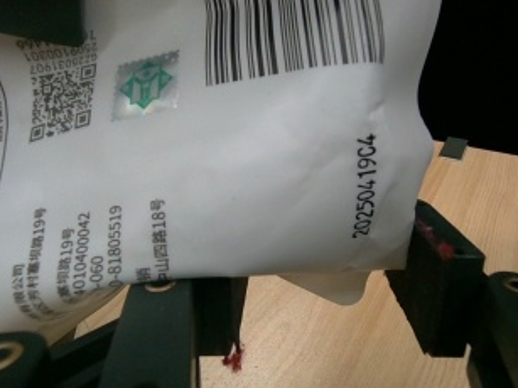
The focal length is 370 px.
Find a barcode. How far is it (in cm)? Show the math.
Pixel: (270, 37)
Endpoints: (206, 43), (383, 43)
Size in pixels = 383 - 206 = 177 px
Real size: about 2.9 cm
Depth = focal length * real size / size in pixels = 370 * 2.9 / 177 = 6.1 cm
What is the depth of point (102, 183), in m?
0.062
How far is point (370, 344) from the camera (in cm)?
19.2
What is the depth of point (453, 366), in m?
0.181
